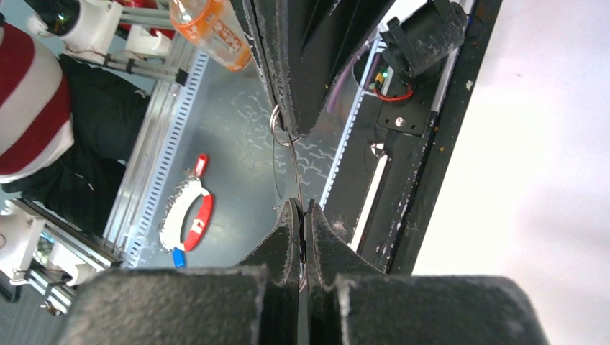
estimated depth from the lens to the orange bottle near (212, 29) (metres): 0.485
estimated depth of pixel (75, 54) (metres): 0.753
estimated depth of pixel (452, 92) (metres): 0.460
